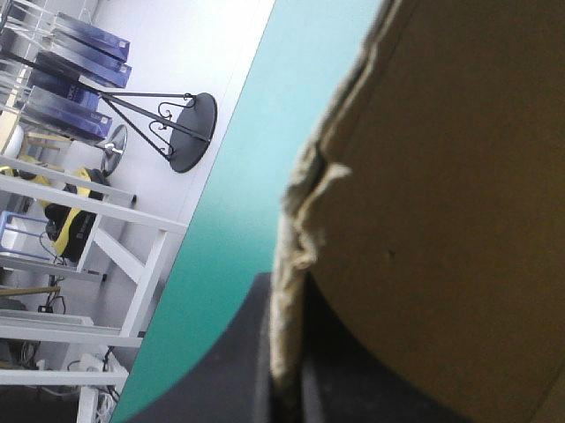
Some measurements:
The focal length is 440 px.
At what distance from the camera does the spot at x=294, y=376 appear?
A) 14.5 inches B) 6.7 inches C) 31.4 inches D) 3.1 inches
D

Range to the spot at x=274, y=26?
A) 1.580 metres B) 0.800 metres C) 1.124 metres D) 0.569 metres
D

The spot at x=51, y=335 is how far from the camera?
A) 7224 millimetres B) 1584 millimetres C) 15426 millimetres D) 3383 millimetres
B

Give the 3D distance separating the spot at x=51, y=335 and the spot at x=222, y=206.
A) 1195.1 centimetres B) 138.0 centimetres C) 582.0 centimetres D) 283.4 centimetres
B

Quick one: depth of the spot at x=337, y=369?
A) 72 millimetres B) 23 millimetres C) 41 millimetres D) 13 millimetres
A

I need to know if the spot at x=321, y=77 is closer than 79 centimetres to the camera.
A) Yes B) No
A

